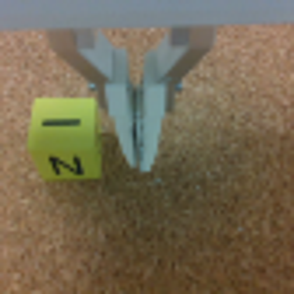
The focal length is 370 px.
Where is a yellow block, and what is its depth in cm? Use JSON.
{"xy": [64, 141], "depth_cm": 18.9}
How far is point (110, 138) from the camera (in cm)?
23.5
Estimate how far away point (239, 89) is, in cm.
25.8
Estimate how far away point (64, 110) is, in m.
0.199
